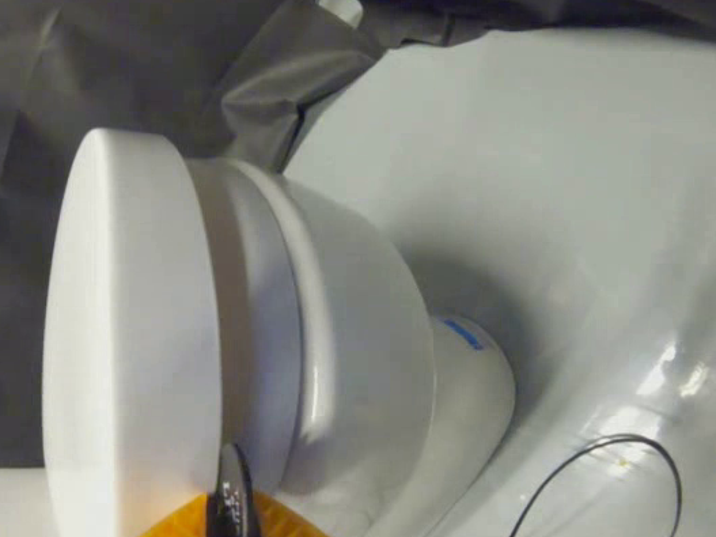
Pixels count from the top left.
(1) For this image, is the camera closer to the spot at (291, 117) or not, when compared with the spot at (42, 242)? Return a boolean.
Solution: false
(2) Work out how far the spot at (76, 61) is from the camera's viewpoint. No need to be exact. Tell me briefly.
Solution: Close to 602 mm.
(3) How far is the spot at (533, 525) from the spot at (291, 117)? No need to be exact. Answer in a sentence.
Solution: It comes to 920 mm.
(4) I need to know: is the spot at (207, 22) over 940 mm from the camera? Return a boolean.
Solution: false
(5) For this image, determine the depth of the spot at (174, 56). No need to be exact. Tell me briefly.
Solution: About 717 mm from the camera.
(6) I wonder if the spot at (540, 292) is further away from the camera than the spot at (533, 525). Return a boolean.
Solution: true
